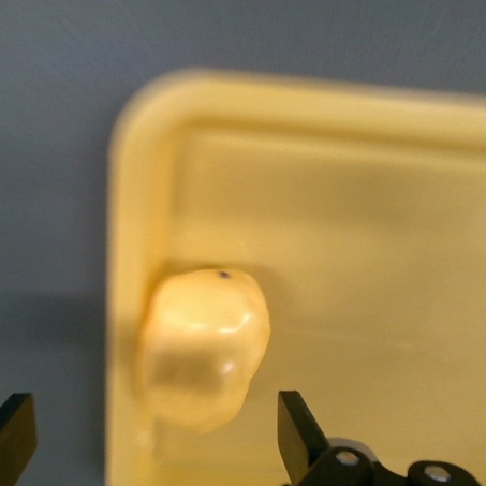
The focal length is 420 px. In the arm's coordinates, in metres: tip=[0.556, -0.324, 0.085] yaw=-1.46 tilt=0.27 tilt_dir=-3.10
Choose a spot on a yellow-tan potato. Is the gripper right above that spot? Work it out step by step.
Yellow-tan potato: at (206, 347)
Spot straight below the gripper: (162, 367)
Gap right in the image ~ 0.021 m
Gap up in the image ~ 0.011 m
Image right, in the arm's axes = (cos(yaw), sin(yaw)) = (cos(-1.46), sin(-1.46)) = (0.111, -0.994)
Image up, in the arm's axes = (-sin(yaw), cos(yaw)) = (0.994, 0.111)
Move = gap right * image right + gap up * image up = 0.021 * (0.111, -0.994) + 0.011 * (0.994, 0.111) = (0.013, -0.020) m
Goal = tip + move = (0.556, -0.324) + (0.013, -0.020) = (0.569, -0.344) m
Distance to move = sqrt(0.013**2 + (-0.020)**2) = 0.024 m
Lined up (within 0.02 m)? 0.024 >= 0.02, so no
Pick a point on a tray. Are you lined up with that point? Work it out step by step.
Tray: at (373, 216)
Spot straight below the gripper: (162, 367)
Gap right in the image ~ 0.110 m
Gap up in the image ~ 0.060 m
Image right, in the arm's axes = (cos(yaw), sin(yaw)) = (cos(-1.46), sin(-1.46)) = (0.111, -0.994)
Image up, in the arm's axes = (-sin(yaw), cos(yaw)) = (0.994, 0.111)
Move = gap right * image right + gap up * image up = 0.110 * (0.111, -0.994) + 0.060 * (0.994, 0.111) = (0.072, -0.103) m
Goal = tip + move = (0.556, -0.324) + (0.072, -0.103) = (0.628, -0.427) m
Distance to move = sqrt(0.072**2 + (-0.103)**2) = 0.126 m
Lined up (within 0.02 m)? 0.126 >= 0.02, so no
